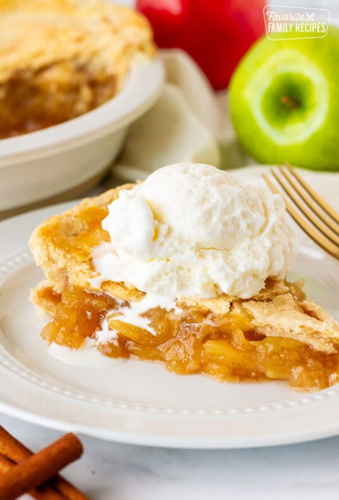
How far does the camera sit from the white cloth napkin in millimeters? Answer in JSON.
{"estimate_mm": 508}
Figure out the length of the scoop of vanilla ice cream. Answer in millimeters. Answer in JSON.
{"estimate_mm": 67}
What distance is the scoop of vanilla ice cream from the camera at in millimeters? Answer in JSON.
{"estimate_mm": 346}
